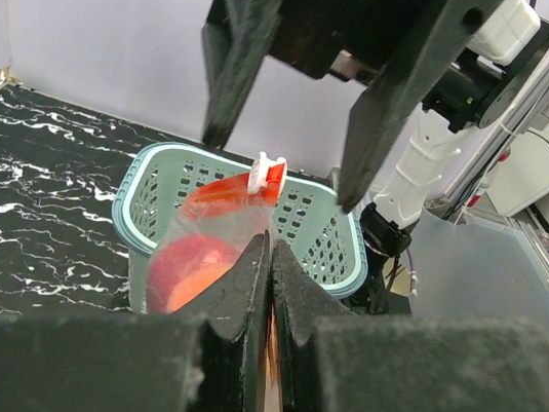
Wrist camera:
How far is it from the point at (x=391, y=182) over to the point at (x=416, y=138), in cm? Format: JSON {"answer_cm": 8.5}
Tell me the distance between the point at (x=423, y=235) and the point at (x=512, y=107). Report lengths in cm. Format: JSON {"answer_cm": 31.9}
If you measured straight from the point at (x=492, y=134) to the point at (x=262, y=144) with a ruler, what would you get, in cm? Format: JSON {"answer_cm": 50.4}
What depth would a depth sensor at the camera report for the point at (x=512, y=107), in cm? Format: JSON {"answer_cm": 80.9}
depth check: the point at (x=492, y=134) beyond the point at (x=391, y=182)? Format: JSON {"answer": true}
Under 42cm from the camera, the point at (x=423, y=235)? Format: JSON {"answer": false}
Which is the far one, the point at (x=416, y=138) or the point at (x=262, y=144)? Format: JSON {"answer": "point at (x=262, y=144)"}
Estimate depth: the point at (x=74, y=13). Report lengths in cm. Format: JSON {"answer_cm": 77.1}
